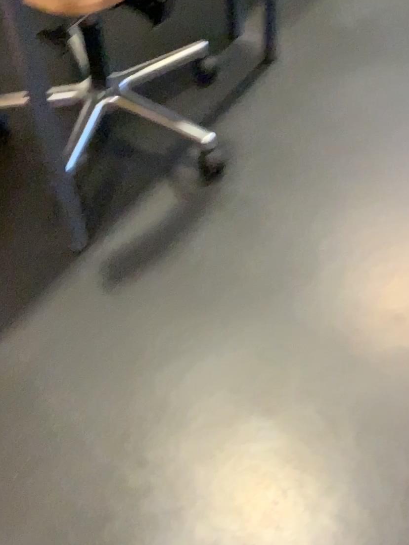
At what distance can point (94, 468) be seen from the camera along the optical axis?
1343mm

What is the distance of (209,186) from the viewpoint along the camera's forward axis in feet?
5.76

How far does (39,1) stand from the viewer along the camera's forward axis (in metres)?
1.41

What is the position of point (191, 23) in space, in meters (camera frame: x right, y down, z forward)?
(-0.04, -0.68, 2.15)

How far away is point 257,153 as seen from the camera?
1818mm

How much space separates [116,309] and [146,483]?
373mm

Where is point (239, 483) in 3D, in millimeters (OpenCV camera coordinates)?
(58, 349, 1311)

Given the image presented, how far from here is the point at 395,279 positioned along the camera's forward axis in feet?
5.12

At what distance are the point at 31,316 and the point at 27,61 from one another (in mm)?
828

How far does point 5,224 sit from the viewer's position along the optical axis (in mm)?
1720

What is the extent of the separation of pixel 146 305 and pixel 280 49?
0.89m

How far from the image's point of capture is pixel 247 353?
147cm

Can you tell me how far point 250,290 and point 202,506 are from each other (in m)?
0.45

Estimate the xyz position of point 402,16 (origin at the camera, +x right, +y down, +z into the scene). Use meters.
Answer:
(0.54, -0.70, 2.13)

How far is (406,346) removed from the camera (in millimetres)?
1460

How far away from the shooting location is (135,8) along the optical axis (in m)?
2.09

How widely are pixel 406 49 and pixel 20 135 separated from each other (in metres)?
1.01
